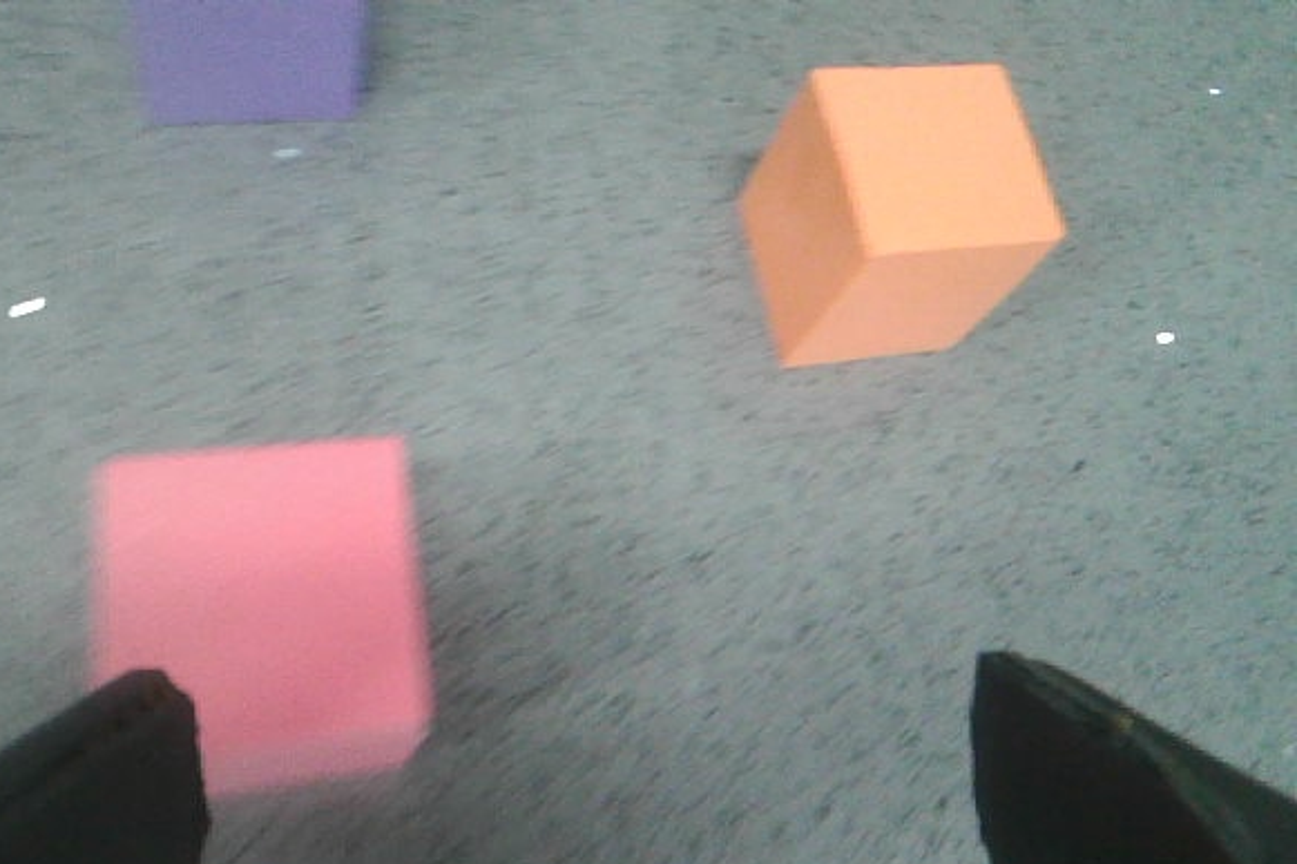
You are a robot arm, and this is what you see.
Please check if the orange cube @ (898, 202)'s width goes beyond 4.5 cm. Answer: Yes
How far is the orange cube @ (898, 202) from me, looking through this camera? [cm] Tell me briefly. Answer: The camera sees the orange cube @ (898, 202) at a depth of 28.9 cm.
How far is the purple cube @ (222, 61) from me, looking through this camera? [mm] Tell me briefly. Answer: The estimated depth of the purple cube @ (222, 61) from the camera is 304 mm.
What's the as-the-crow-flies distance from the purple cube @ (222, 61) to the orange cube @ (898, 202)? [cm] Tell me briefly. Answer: As the crow flies, the purple cube @ (222, 61) to the orange cube @ (898, 202) is 18.8 cm.
